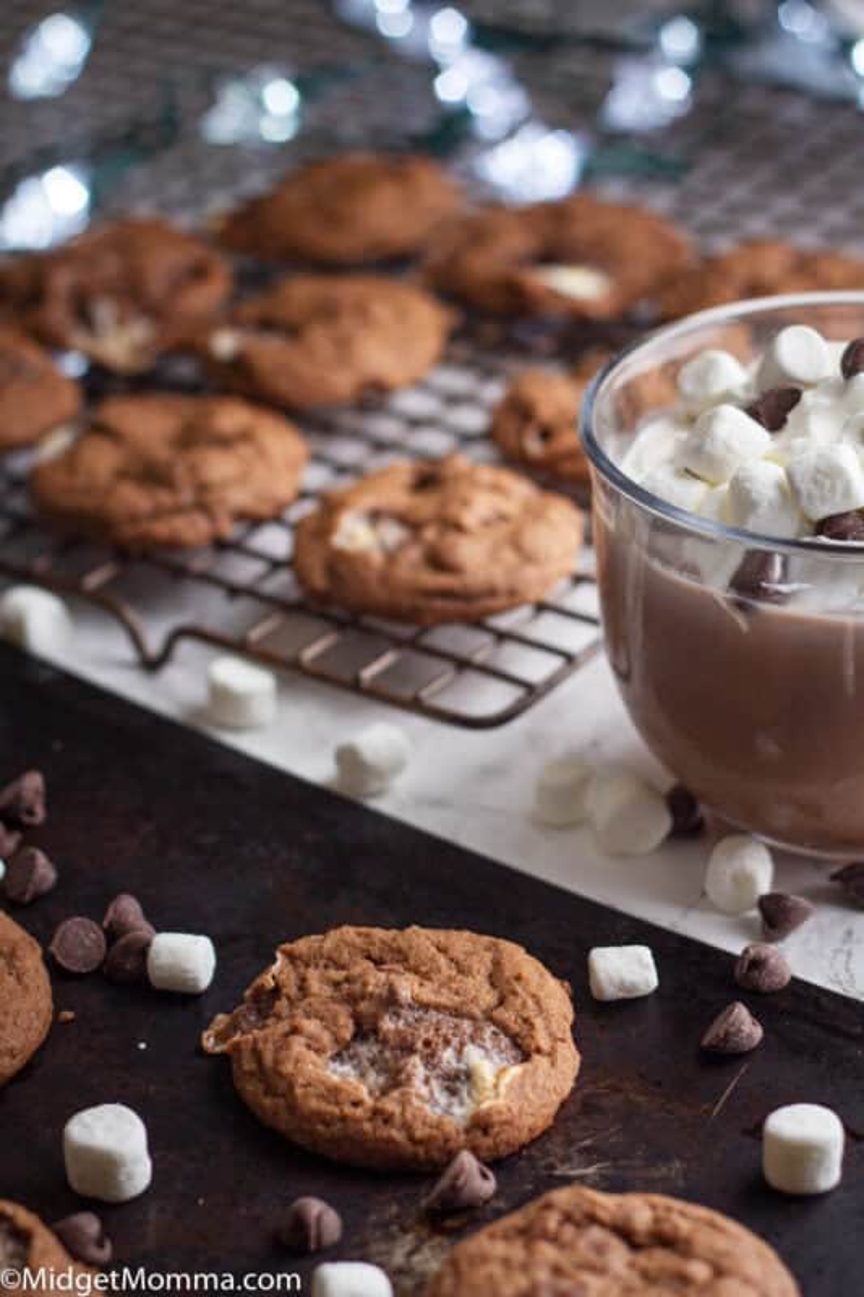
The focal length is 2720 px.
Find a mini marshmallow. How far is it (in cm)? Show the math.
Location: (107, 1153)
Edge pixels: (93, 1108), (122, 1202)
Size in pixels = √((122 − 93)² + (1202 − 1108)²) = 98 px
Actual size ≈ 1.5 cm
Distance = focal length × actual size / size in pixels = 2720 × 1.5 / 98 = 41.6 cm
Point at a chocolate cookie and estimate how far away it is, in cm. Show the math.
Location: (401, 1044)
Edge pixels: (203, 1041), (576, 1054)
Size in pixels = √((576 − 203)² + (1054 − 1041)²) = 373 px
Actual size ≈ 6.0 cm
Distance = focal length × actual size / size in pixels = 2720 × 6.0 / 373 = 43.8 cm
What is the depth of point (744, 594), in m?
0.444
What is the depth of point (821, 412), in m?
0.464
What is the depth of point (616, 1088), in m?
0.440
